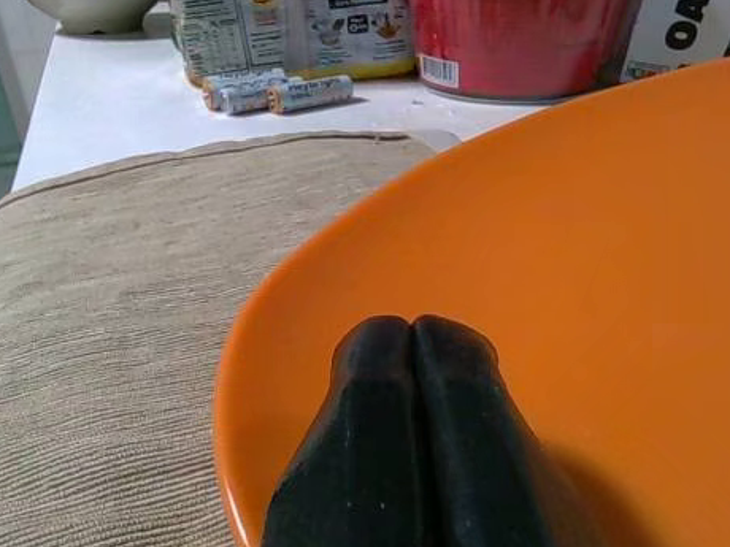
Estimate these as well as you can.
I want to know how far pixel x=127, y=470 is from the camera. Use centimetres.
Maybe 12.0 cm.

I want to know how far pixel x=210, y=62 is from the camera. Use centimetres.
Maybe 38.2 cm.

I want to know how far pixel x=675, y=67 is from the camera. Use centimetres.
Maybe 34.3 cm.

I want to know how far pixel x=145, y=100 is from the camera. Use centimetres.
Maybe 37.2 cm.

I want to know how far pixel x=21, y=508 is from the camera. Use centimetres.
Maybe 11.3 cm.

I want to know how far pixel x=503, y=29 is from the camera. Use centimetres.
Maybe 32.9 cm.

How far off is pixel x=297, y=198 from whoever took this picture (centimetres)?
Somewhere near 23.0 cm.

